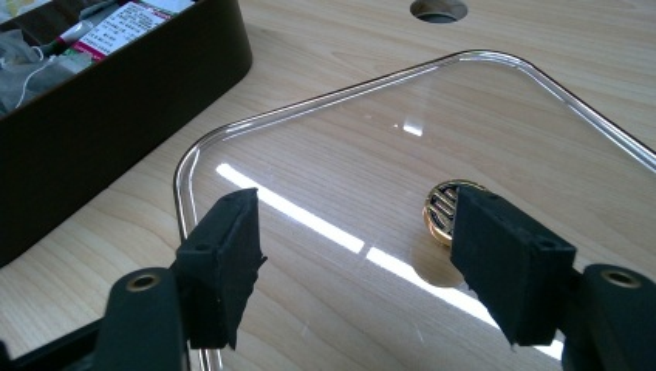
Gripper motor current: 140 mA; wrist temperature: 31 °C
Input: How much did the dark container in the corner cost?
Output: I can't tell its price from the photo.
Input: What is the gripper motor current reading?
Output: 140 mA
Input: Estimate how far the box located at (116, 108) lies from the lid located at (348, 155) in the physical scene. Use a full sentence.
Output: The distance from the lid located at (348, 155) to the box located at (116, 108) is 134 millimetres.
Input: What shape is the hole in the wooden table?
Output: The hole in the table is round.
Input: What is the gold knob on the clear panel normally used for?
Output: It is normally used as a handle for gripping and lifting the thing it is attached to.
